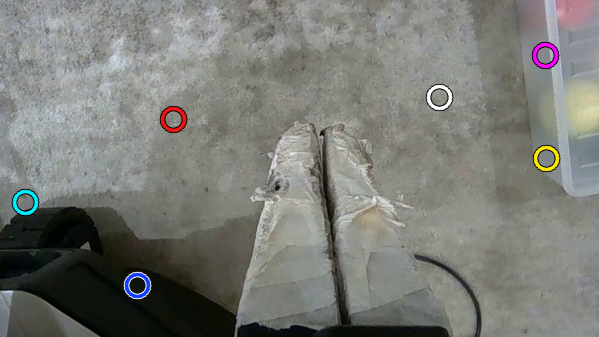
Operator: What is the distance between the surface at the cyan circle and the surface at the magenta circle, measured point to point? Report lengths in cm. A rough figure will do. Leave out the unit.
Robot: 67
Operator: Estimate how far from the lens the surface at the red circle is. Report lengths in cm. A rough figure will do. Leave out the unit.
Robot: 51
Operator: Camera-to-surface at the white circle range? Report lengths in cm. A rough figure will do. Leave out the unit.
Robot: 49
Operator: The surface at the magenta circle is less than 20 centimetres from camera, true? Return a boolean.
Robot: False
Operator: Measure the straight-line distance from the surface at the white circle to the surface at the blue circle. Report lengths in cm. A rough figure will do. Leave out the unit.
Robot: 40
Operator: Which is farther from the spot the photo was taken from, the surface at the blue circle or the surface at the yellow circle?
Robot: surface at the yellow circle
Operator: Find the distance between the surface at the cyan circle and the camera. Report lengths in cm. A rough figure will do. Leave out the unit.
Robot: 54
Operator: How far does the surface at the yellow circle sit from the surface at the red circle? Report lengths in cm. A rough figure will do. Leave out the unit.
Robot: 45
